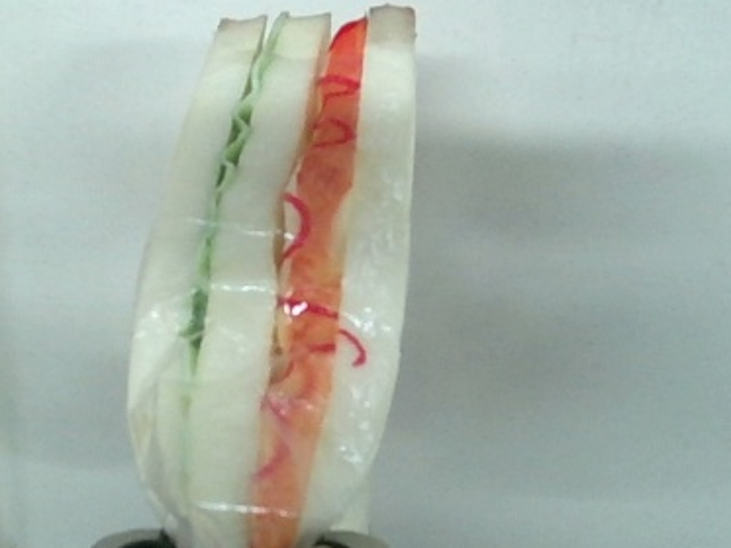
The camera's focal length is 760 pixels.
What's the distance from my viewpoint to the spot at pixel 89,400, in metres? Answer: 0.277 m
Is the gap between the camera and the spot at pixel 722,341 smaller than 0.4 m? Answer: yep
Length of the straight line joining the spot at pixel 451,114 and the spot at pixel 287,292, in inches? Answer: 5.3 in
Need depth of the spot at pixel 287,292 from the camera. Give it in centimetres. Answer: 13.3 cm
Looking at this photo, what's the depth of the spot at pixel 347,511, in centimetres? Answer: 12.5 cm
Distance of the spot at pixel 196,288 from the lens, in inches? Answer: 5.2 in
